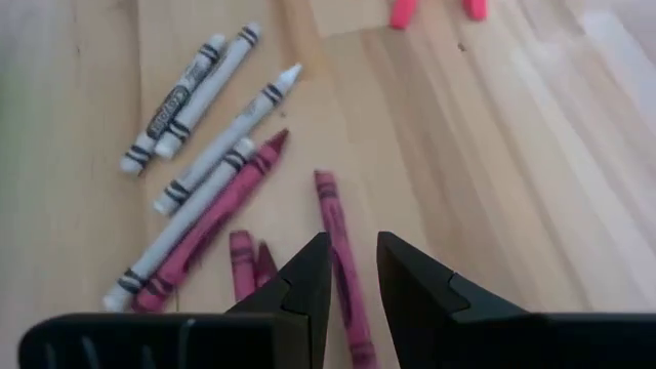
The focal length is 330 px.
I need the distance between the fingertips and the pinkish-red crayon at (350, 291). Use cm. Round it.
2 cm.
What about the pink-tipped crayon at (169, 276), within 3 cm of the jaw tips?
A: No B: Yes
A
